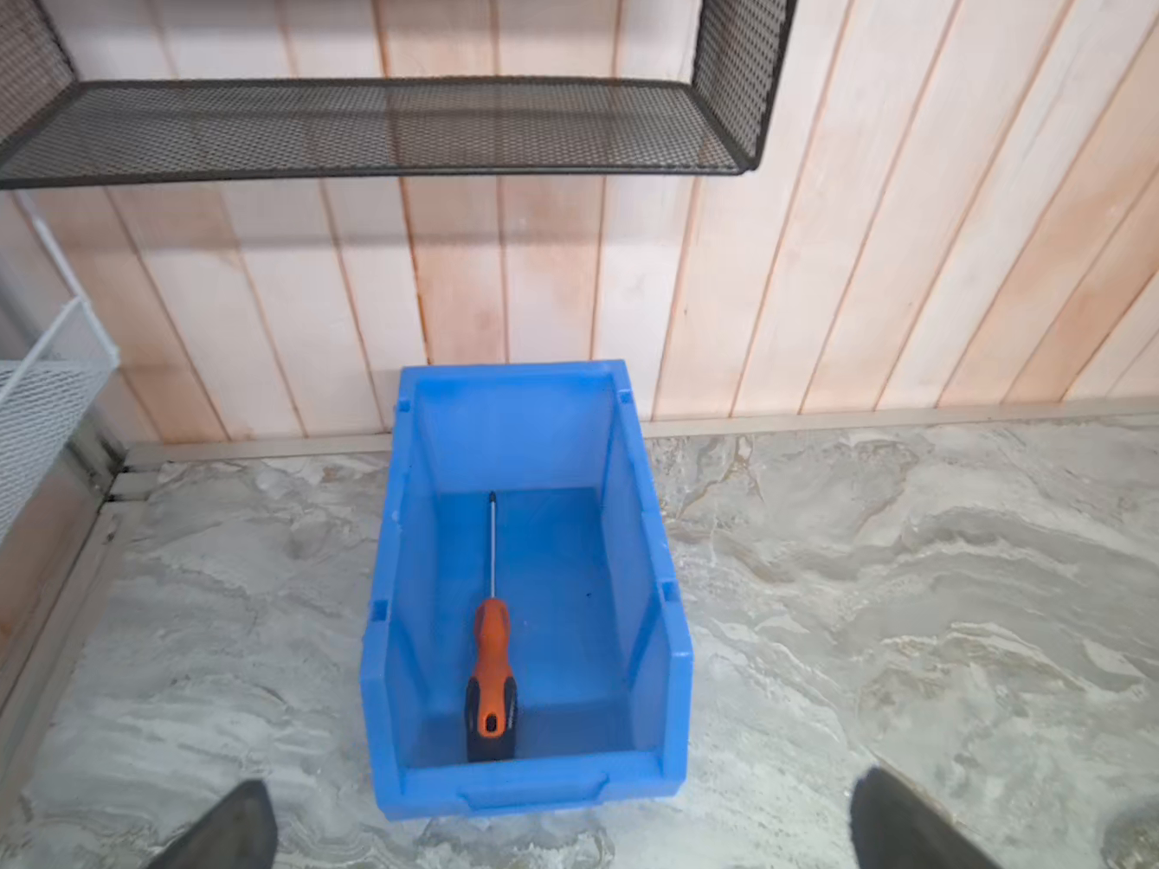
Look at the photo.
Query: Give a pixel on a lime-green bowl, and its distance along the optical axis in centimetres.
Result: I don't see any lime-green bowl in this image.
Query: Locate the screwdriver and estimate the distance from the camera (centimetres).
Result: x=491, y=661, 35.1 centimetres
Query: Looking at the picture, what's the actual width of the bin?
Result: 15.2 centimetres
